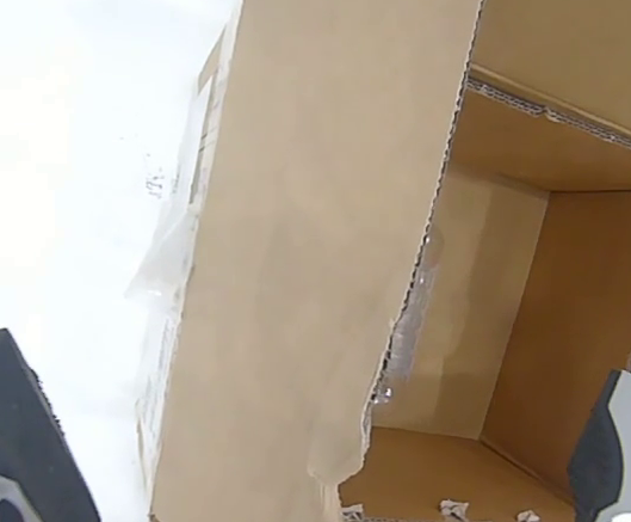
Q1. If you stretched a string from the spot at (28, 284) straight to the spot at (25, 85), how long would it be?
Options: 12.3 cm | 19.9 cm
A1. 12.3 cm

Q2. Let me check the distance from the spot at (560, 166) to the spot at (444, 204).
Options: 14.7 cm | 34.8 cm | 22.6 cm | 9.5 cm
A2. 9.5 cm

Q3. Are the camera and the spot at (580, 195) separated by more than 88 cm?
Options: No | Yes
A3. No

